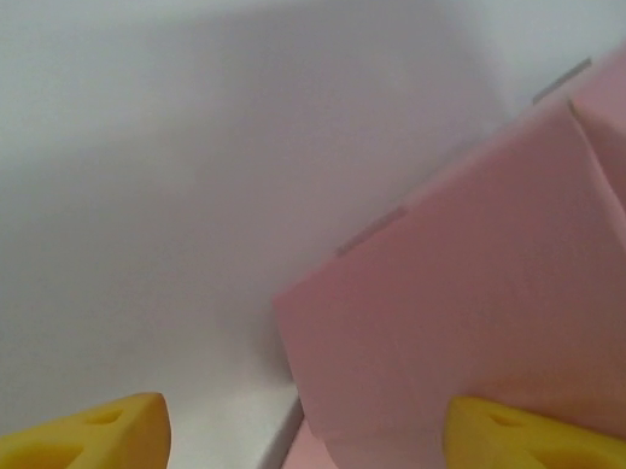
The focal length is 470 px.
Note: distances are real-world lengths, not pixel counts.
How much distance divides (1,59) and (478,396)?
0.156 meters

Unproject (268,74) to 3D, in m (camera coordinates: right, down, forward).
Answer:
(-0.019, -0.067, 0.199)

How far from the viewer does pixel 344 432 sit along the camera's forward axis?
134mm

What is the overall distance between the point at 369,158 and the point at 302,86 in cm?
4.6

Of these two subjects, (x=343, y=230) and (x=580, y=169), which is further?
(x=343, y=230)

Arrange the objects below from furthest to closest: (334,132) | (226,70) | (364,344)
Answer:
(334,132), (226,70), (364,344)

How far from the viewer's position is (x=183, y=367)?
0.147 m

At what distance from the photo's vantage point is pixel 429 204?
0.096 metres

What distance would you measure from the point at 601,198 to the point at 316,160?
5.59 inches

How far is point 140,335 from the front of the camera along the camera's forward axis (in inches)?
5.57

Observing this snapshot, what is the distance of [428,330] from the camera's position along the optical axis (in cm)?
10.1

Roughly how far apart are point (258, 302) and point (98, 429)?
0.320ft

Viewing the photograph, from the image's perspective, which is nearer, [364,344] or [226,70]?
[364,344]

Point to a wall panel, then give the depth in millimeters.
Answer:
[480,316], 89 millimeters

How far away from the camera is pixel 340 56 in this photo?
23.0 cm

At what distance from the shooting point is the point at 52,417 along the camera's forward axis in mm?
122

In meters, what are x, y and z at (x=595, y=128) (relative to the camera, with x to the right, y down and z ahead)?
(0.041, -0.015, 0.069)

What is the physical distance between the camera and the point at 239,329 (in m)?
0.162
